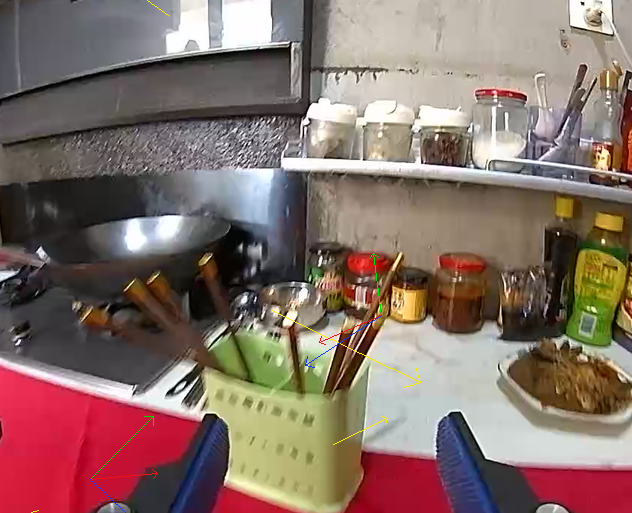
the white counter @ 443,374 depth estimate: 64 cm
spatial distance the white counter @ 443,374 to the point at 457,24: 60 cm
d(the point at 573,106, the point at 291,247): 58 cm
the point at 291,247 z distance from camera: 90 cm
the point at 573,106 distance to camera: 61 cm
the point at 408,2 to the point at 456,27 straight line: 10 cm
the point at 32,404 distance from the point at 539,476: 64 cm
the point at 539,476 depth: 40 cm
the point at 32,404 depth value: 52 cm
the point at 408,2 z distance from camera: 73 cm
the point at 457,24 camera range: 72 cm
